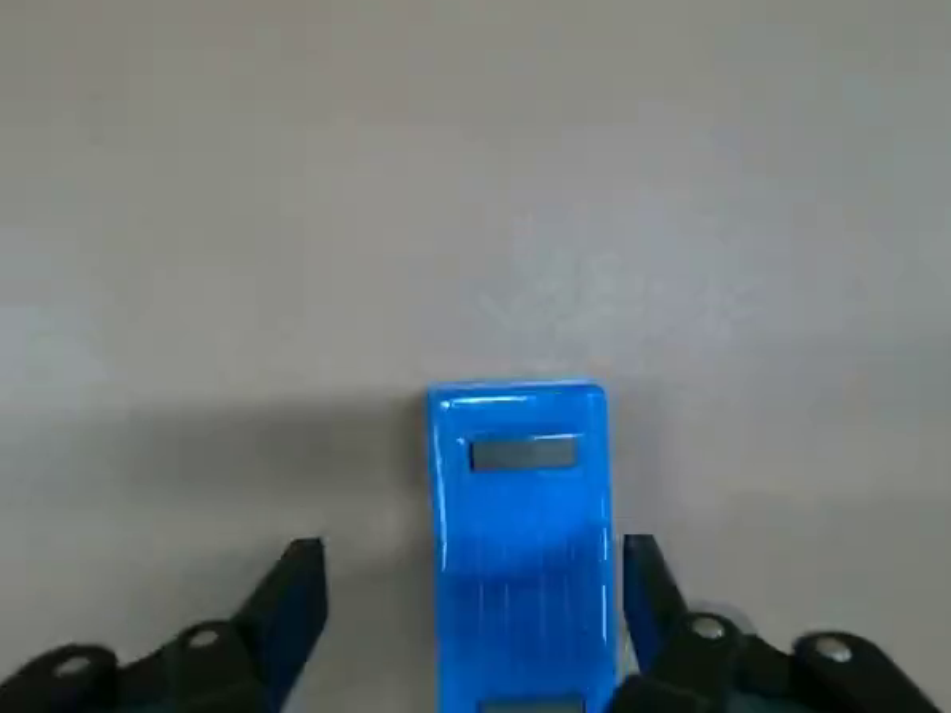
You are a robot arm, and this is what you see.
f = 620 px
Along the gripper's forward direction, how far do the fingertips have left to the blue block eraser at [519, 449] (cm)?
2

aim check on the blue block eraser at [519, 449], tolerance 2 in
Yes.

